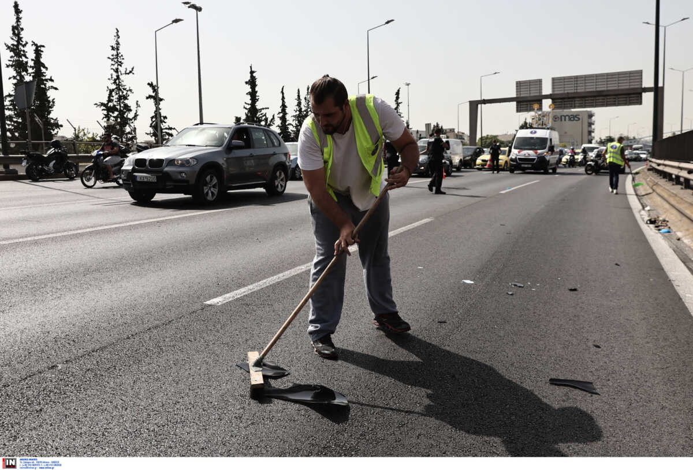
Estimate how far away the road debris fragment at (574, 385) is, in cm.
327.3
